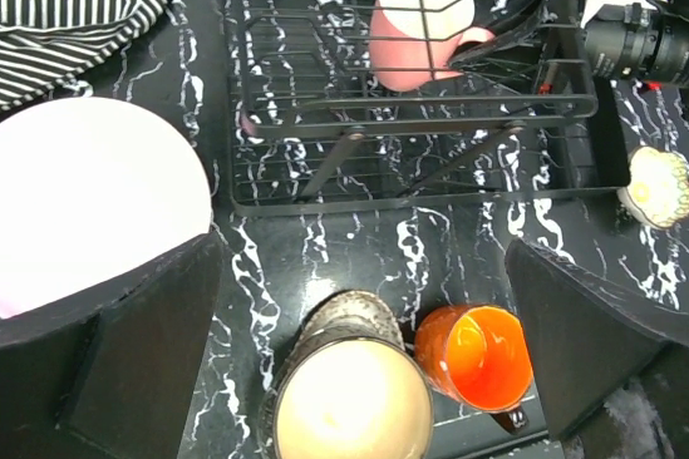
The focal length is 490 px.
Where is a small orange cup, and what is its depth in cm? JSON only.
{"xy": [471, 351], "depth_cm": 48.1}
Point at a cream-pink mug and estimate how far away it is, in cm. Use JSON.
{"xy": [424, 13], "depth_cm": 40.0}
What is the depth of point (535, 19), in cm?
36.9
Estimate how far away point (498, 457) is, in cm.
48.2
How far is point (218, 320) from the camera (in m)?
0.44
